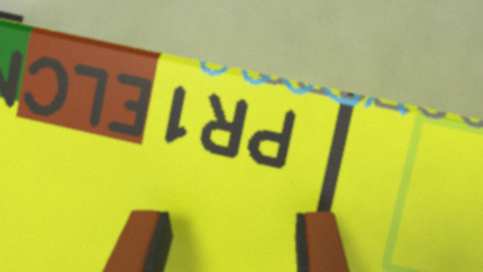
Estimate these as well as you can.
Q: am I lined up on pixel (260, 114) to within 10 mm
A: no
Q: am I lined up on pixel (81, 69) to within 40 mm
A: no
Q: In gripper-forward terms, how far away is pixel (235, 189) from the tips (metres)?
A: 0.010
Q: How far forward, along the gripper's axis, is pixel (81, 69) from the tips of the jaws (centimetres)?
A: 2.9
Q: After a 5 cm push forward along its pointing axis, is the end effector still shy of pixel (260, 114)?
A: no
